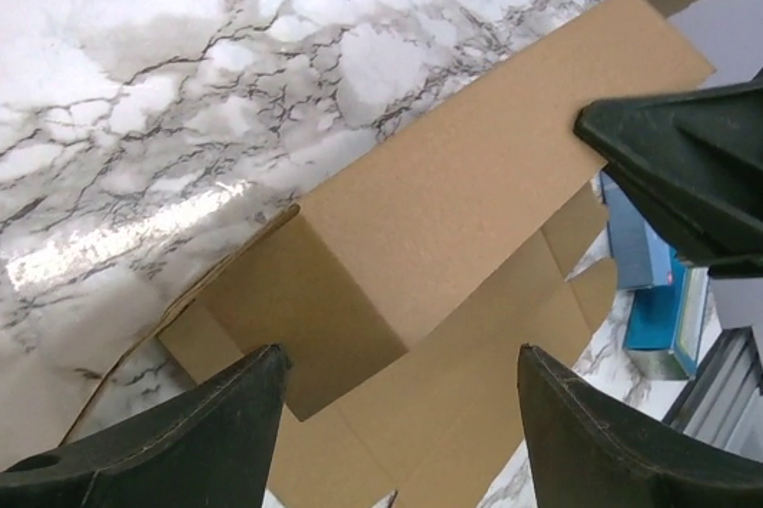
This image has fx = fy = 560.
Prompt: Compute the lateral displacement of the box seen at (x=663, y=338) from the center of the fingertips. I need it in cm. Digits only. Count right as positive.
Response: 19.8

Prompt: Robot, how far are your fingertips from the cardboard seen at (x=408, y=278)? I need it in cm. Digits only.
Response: 2.2

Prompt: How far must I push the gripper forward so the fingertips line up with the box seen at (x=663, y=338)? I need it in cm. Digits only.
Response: 17.3

